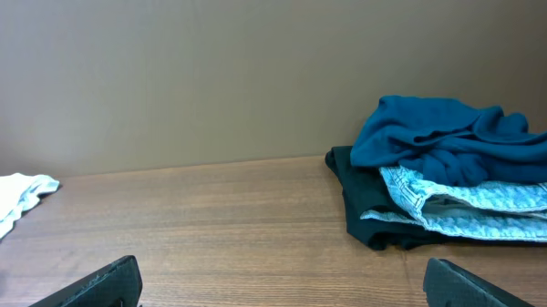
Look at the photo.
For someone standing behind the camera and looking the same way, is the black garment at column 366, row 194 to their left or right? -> right
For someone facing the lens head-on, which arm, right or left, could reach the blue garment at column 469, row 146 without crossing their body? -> left
